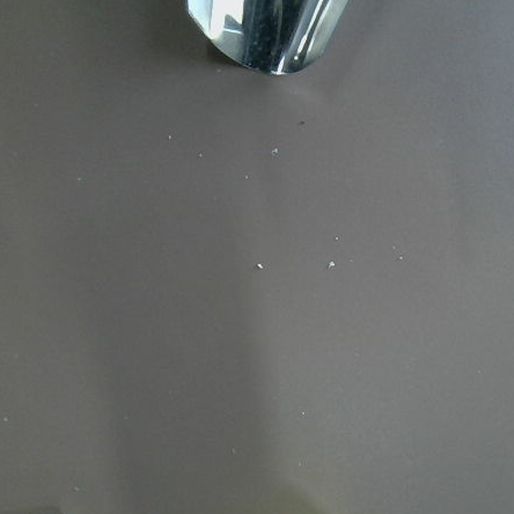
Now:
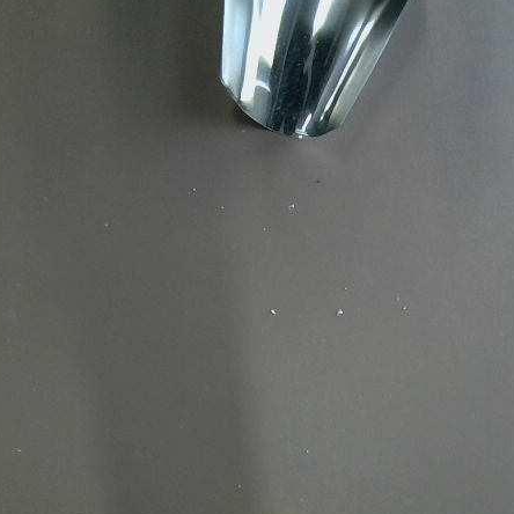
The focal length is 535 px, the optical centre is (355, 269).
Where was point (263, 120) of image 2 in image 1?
[238, 57]
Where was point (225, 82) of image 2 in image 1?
[193, 14]
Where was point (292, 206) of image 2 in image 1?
[275, 151]
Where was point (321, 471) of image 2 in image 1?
[319, 434]
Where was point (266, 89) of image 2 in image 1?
[238, 23]
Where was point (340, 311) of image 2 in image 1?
[332, 263]
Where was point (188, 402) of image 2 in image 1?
[176, 364]
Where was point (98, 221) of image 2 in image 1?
[71, 175]
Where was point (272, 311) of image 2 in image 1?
[259, 266]
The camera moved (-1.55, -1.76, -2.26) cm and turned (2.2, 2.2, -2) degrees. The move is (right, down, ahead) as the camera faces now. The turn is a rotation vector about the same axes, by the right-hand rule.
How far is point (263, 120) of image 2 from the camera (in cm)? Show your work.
In image 1: (238, 57)
Lens distortion: small
Corrected for the turn = (238, 57) rotated by (-2.2, -2.2, 2) degrees = (225, 74)
Parallax in y = 74 - 120 = -46 px
Pixels from centre = 74 - 269 = -195 px
Depth = (focal length · move down - pixels from centre · move ahead) / parallax = (535 · (-1.76) - (-195) · (-2.26)) / (-46) = (-941.6 - 440.7) / (-46) = -1382.3 / (-46) = 30.1 cm
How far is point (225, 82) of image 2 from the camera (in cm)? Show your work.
In image 1: (193, 14)
Lens distortion: small
Corrected for the turn = (193, 14) rotated by (-2.2, -2.2, 2) degrees = (182, 30)
Parallax in y = 30 - 82 = -52 px
Pixels from centre = 30 - 269 = -239 px
Depth = (focal length · move down - pixels from centre · move ahead) / parallax = (535 · (-1.76) - (-239) · (-2.26)) / (-52) = (-941.6 - 540.14) / (-52) = -1481.74 / (-52) = 28.5 cm
